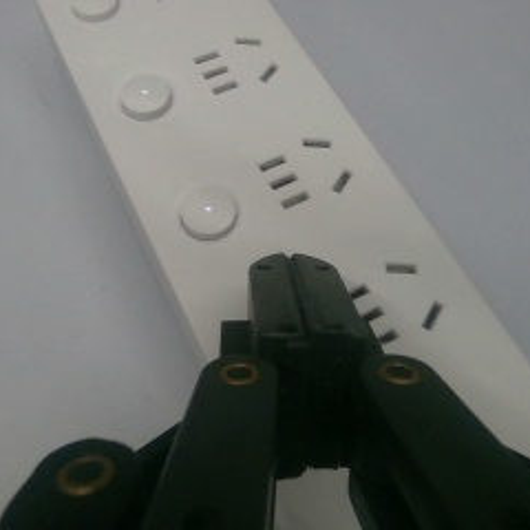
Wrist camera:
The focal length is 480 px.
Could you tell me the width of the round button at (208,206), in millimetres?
15
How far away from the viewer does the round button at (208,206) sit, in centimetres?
12.6
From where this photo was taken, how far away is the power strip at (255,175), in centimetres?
13.2
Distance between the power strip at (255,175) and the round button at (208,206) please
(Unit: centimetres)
1.6
